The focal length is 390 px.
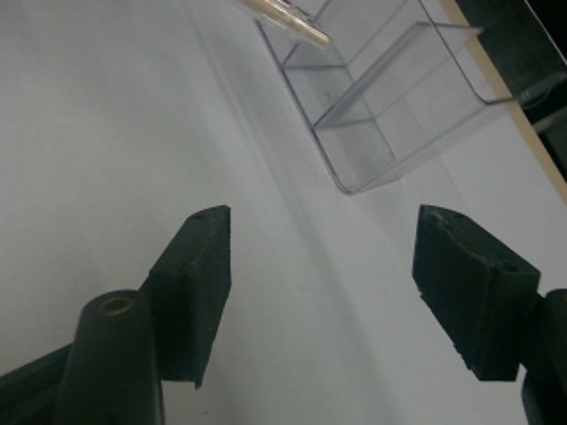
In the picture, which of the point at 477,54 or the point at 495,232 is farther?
the point at 495,232

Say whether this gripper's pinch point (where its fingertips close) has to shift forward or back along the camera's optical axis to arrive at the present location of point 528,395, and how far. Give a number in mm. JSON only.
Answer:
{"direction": "back", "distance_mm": 44}

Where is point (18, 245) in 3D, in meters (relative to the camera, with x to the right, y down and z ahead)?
(-0.089, 0.011, 0.129)

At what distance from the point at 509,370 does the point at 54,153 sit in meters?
0.159

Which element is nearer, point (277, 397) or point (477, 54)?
point (277, 397)

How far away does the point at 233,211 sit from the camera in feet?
0.573

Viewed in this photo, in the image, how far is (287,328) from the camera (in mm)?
166

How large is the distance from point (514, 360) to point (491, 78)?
6.16 inches

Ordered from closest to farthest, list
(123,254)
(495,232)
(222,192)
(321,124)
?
(123,254), (222,192), (321,124), (495,232)

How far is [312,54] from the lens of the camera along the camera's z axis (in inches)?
7.98

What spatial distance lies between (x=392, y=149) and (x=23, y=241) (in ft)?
0.507

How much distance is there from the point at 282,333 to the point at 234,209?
5.8 cm

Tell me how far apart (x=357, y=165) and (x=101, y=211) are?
123 millimetres

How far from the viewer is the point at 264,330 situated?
6.32 inches

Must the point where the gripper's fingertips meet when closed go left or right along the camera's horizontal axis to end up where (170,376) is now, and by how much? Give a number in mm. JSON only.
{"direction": "left", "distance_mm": 31}

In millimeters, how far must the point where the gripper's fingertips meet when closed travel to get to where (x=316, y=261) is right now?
76

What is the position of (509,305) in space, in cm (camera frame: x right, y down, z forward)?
(4.2, 1.7, 7.0)

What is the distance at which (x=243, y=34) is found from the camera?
222 mm

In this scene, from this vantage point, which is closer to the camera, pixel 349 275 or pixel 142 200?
pixel 142 200

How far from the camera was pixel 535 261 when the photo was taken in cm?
28.2

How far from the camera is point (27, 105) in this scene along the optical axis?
14.8cm

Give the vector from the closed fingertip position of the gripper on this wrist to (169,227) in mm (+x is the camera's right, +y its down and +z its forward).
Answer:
(-57, -2, 45)

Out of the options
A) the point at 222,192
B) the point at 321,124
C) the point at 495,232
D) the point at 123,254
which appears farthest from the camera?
the point at 495,232

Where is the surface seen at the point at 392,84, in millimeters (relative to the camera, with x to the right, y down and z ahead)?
(49, -58, 172)

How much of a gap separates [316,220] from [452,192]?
12.1 cm

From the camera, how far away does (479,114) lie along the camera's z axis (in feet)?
0.509

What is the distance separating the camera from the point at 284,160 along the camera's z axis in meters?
0.201
